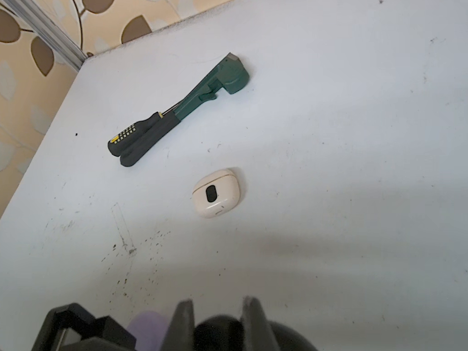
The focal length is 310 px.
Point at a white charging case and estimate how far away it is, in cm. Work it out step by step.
Pixel: (217, 190)
Opposite edges: (193, 204), (238, 183)
Span in the image = sqrt((238 - 193)**2 + (204 - 183)**2) = 50 px
Real span ~ 5.3 cm
Distance from the camera = focal length * real span / span in the image = 310 * 5.3 / 50 = 32.9 cm
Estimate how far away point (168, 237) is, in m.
0.352
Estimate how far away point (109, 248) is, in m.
0.388
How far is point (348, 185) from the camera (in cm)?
28.7
